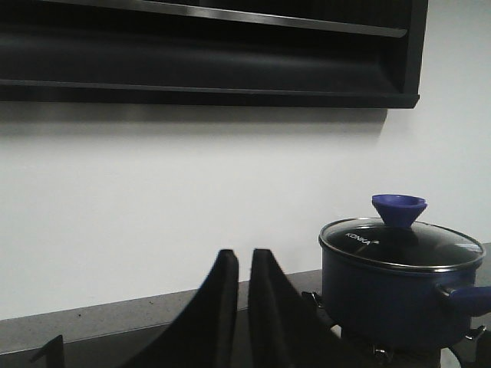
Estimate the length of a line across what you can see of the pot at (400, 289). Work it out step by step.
Actual size ≈ 16.2 cm
Edges: (401, 196), (409, 349)
Apparent size = sqrt((409 - 401)^2 + (349 - 196)^2) = 153 px
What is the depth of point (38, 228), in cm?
52.0
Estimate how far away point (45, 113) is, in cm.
50.3
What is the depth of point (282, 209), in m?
0.658
